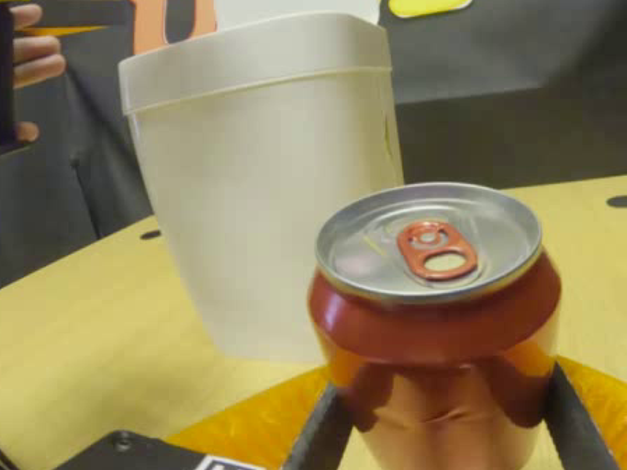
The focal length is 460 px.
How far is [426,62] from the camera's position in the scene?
67.3cm

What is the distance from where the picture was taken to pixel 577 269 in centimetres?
38.2

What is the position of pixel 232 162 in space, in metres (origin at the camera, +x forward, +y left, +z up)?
(0.303, 0.057, 0.054)

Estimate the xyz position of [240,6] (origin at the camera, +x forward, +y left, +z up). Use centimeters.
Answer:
(44.7, 10.1, 28.4)

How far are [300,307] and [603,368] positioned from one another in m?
0.227

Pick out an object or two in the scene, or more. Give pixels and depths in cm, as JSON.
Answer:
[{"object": "bin", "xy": [259, 197], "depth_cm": 31.0}]

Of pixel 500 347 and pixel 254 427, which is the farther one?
pixel 254 427

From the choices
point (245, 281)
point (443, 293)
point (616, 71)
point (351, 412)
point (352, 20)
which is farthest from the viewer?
point (616, 71)

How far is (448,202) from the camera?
0.396 feet

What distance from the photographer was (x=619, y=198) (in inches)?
19.98

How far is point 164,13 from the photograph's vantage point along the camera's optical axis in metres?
0.903

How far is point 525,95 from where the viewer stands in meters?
0.616

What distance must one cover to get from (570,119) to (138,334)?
0.704 meters

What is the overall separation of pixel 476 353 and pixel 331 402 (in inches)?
2.18

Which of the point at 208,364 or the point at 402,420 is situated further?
the point at 208,364

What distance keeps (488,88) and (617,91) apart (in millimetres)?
216

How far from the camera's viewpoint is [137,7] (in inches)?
36.79

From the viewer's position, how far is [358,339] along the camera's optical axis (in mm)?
101
